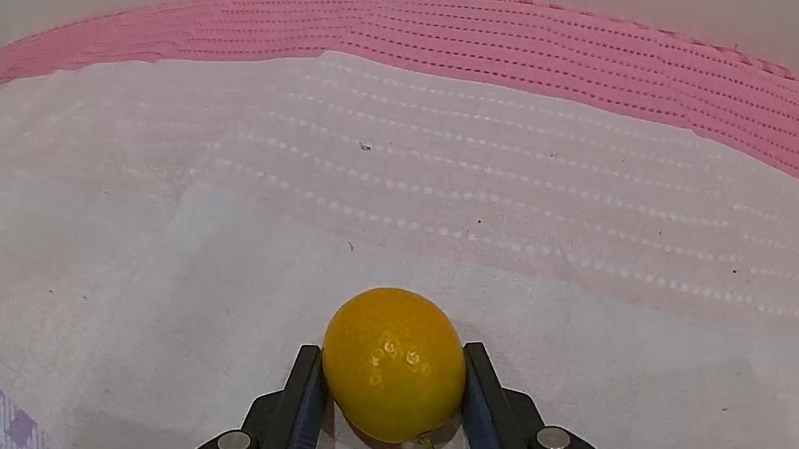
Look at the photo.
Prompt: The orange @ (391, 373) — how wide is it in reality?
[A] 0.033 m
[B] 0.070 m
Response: [A] 0.033 m

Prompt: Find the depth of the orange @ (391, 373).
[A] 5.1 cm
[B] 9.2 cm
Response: [B] 9.2 cm

